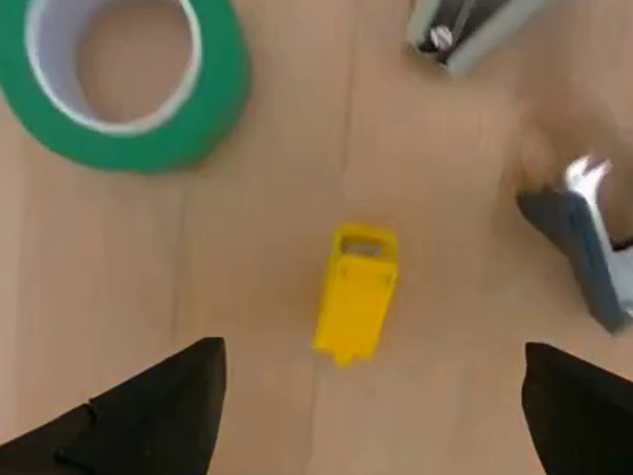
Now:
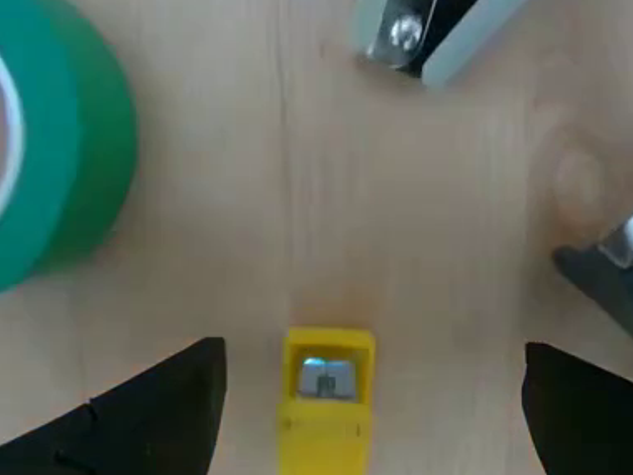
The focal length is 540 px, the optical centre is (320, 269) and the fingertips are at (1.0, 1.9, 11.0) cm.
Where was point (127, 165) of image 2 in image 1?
[242, 104]
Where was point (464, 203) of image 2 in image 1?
[463, 157]
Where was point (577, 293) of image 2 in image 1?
[529, 228]
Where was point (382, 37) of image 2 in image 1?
[428, 38]
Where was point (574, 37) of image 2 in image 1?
[546, 54]
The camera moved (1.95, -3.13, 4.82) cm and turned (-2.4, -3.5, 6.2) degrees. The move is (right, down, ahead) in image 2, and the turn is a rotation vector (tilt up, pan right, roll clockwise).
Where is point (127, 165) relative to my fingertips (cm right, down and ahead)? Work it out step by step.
In image 1: (242, 104)
Lens distortion: small
Corrected for the turn = (242, 104) rotated by (2.4, 3.5, -6.2) degrees = (256, 88)
Disparity in x = 256 - 127 = 129 px
Pixels from centre = 256 - 320 = -64 px
Depth = (focal length * move right - pixels from centre * move ahead) / disparity = (540 * 1.95 - (-64) * 4.82) / 129 = (1053 - (-308.48)) / 129 = 1361.48 / 129 = 10.6 cm
Right of the camera = (x - centre x) * depth / focal length = (127 - 320) * 10.6 / 540 = -3.8 cm
Down from the camera = (y - centre y) * depth / focal length = (165 - 269) * 10.6 / 540 = -2.0 cm
From the fingertips = (right, down, depth) - fingertips = (-3.8, -2.0, 10.6) - (1.0, 1.9, 11.0) = (-4.8, -3.9, -0.4) cm
Between the fingers? no
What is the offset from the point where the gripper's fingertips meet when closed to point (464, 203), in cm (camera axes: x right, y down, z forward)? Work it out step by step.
In image 1: (463, 157)
Lens distortion: small
Corrected for the turn = (463, 157) rotated by (2.4, 3.5, -6.2) degrees = (486, 114)
Disparity in y = 114 - 203 = -89 px
Pixels from centre = 114 - 269 = -155 px
Depth = (focal length * move down - pixels from centre * move ahead) / disparity = (540 * (-3.13) - (-155) * 4.82) / (-89) = (-1690.2 - (-747.1)) / (-89) = -943.1 / (-89) = 10.6 cm
Right of the camera = (x - centre x) * depth / focal length = (464 - 320) * 10.6 / 540 = 2.8 cm
Down from the camera = (y - centre y) * depth / focal length = (203 - 269) * 10.6 / 540 = -1.3 cm
From the fingertips = (right, down, depth) - fingertips = (2.8, -1.3, 10.6) - (1.0, 1.9, 11.0) = (1.8, -3.2, -0.4) cm
Between the fingers? no
